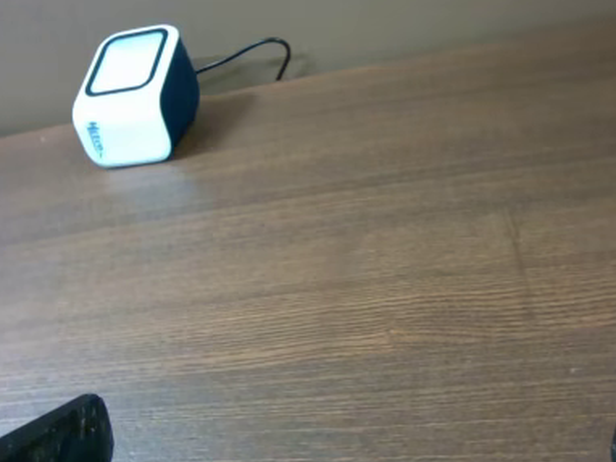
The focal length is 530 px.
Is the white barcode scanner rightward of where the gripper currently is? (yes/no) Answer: No.
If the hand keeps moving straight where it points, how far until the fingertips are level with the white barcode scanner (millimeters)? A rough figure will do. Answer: About 386 mm.
